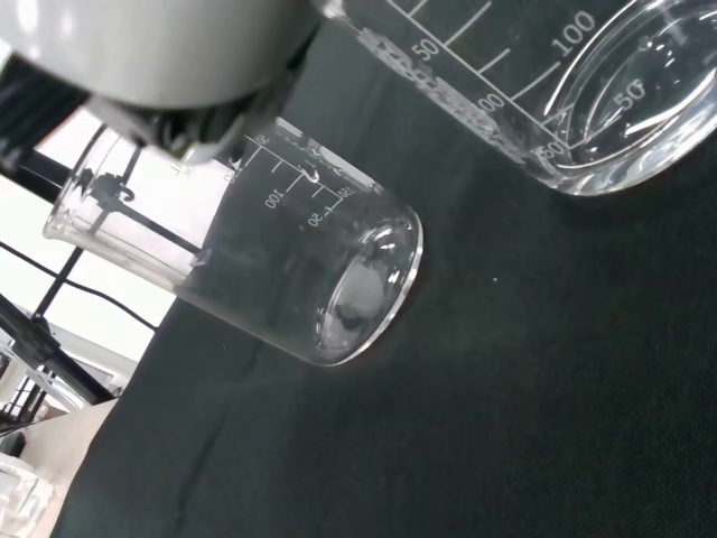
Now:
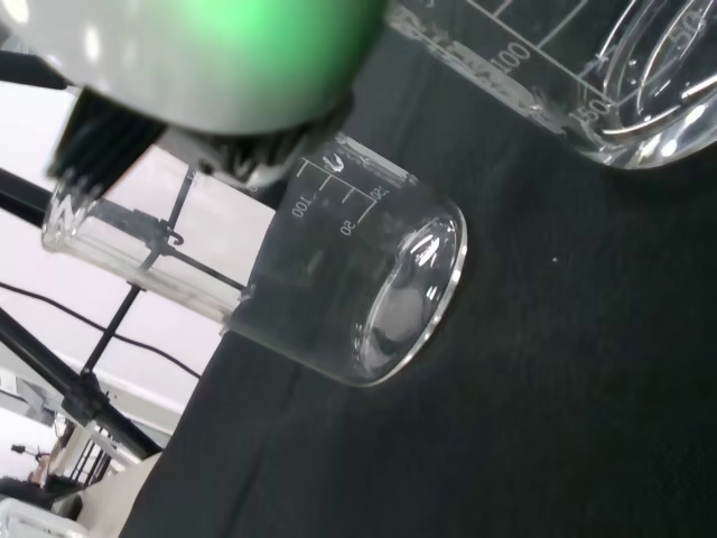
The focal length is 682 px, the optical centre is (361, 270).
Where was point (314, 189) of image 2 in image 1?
[287, 186]
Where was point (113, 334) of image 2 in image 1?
[65, 280]
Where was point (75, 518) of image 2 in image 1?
[19, 454]
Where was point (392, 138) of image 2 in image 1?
[357, 116]
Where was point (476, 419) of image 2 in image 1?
[425, 412]
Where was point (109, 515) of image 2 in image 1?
[59, 456]
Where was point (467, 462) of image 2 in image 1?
[416, 450]
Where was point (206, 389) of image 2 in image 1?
[162, 343]
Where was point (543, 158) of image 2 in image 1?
[498, 173]
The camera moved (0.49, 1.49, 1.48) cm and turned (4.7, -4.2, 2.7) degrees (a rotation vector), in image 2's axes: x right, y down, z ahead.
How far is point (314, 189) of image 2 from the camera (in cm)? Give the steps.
In image 1: (287, 186)
Lens distortion: small
With the camera's turn undone = (287, 186) rotated by (-4.7, 4.2, -2.7) degrees = (335, 245)
Disparity in y = 245 − 189 = 56 px
Pixels from centre = 245 − 270 = -25 px
Depth = (focal length × move down − pixels from centre × move ahead) / disparity = (682 × 1.49 − (-25) × 1.48) / 56 = (1016.18 − (-37)) / 56 = 1053.18 / 56 = 18.8 cm
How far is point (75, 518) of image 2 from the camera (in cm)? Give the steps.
In image 1: (19, 454)
Lens distortion: small
With the camera's turn undone = (19, 454) rotated by (-4.7, 4.2, -2.7) degrees = (82, 523)
Disparity in x = 82 − 75 = 7 px, too small to triangulate
Estimated depth ≈ 84.1 cm
